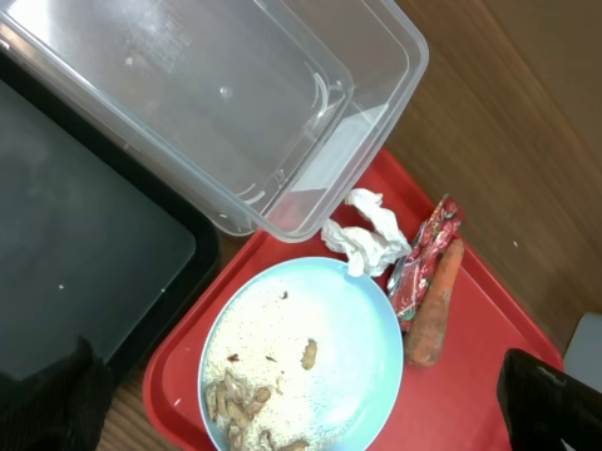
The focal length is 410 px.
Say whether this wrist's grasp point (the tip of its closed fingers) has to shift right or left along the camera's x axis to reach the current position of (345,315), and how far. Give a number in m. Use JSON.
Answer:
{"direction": "right", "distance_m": 0.040}

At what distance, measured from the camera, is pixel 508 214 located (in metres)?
0.468

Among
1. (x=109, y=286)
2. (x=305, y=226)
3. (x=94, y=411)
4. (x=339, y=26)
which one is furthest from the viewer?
(x=339, y=26)

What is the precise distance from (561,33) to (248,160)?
0.458 meters

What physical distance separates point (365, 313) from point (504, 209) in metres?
0.223

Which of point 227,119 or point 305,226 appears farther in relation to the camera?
point 227,119

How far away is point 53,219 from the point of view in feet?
0.933

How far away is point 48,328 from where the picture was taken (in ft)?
0.919

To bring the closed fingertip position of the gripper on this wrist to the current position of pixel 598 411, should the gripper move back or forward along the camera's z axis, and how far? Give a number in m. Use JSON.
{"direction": "back", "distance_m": 0.031}

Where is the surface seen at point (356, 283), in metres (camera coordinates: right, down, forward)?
(0.050, 0.052, 0.364)

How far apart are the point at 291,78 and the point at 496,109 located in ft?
0.843

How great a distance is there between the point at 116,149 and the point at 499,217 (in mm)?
401

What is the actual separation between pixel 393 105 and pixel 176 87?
0.560ft

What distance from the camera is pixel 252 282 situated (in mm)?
330

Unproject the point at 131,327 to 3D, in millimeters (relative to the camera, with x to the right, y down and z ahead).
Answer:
(-125, 75, 301)

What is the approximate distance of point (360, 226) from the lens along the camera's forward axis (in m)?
0.374

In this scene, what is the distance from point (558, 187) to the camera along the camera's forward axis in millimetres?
505

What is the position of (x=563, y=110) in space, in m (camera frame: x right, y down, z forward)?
(0.336, -0.147, 0.512)

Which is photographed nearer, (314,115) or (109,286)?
(109,286)

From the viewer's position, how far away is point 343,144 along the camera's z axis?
1.004 feet

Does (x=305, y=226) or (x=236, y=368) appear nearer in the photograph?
(x=305, y=226)

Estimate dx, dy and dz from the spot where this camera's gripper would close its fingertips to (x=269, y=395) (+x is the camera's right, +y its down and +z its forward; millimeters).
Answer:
(-26, 104, 234)

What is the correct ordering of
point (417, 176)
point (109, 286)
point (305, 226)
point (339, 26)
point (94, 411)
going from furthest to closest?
point (417, 176)
point (339, 26)
point (109, 286)
point (305, 226)
point (94, 411)

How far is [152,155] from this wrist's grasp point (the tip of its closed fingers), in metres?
0.242

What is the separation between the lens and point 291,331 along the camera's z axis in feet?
1.131

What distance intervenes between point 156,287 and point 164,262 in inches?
0.78

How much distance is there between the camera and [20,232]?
277mm
